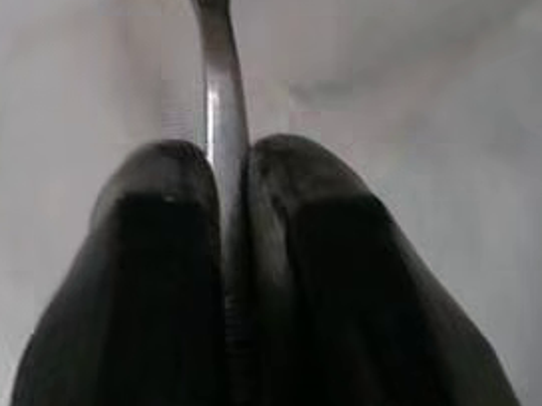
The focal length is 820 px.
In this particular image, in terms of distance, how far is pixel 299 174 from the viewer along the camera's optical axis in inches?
3.25

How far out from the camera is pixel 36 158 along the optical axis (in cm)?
71.5

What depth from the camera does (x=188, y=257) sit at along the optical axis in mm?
69

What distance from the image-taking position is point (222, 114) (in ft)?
0.34

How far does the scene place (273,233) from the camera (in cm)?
7.6

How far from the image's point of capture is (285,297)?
72 millimetres

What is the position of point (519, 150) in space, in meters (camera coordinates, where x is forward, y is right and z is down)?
(0.717, 0.207, -0.047)

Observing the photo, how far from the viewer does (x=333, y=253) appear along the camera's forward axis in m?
0.07

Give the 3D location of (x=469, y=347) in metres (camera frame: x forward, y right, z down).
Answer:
(0.068, 0.015, 0.011)

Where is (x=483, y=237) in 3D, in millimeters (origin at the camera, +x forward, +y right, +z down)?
(679, 166, 25)

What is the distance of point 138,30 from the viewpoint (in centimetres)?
73.2

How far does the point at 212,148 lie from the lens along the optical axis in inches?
3.94
